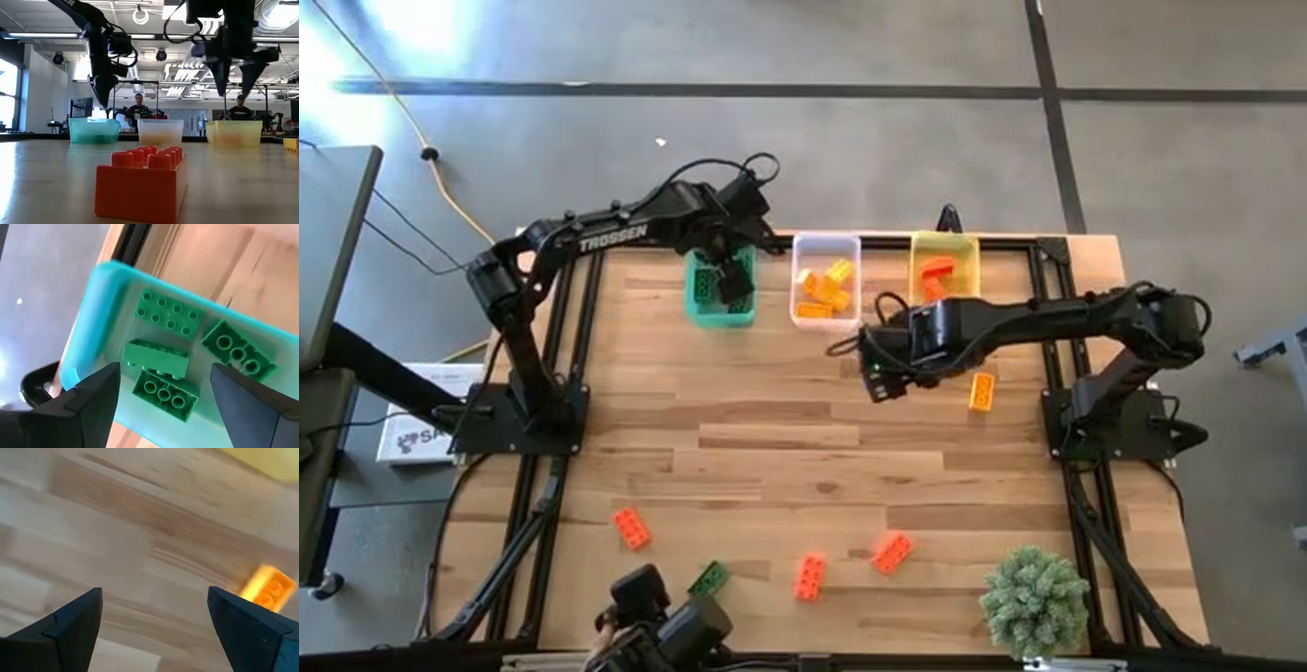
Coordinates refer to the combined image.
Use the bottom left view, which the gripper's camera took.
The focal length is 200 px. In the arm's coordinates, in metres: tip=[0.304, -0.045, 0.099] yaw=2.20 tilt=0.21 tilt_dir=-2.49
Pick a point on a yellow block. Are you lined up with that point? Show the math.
Yellow block: at (268, 588)
Where the gripper would land: (148, 563)
Error right in the picture: about 0.125 m
Error up in the picture: about -0.024 m
Picture right, in the arm's axes = (cos(yaw), sin(yaw)) = (cos(2.20), sin(2.20)) = (-0.589, 0.808)
Picture up, in the arm's axes = (-sin(yaw), cos(yaw)) = (-0.808, -0.589)
Move = error right * picture right + error up * picture up = 0.125 * (-0.589, 0.808) + (-0.024) * (-0.808, -0.589) = (-0.054, 0.115) m
Target = tip + move = (0.304, -0.045) + (-0.054, 0.115) = (0.250, 0.070) m
Distance to move = sqrt((-0.054)^2 + 0.115^2) = 0.127 m
Lined up (within 0.02 m)? 0.127 >= 0.02, so no
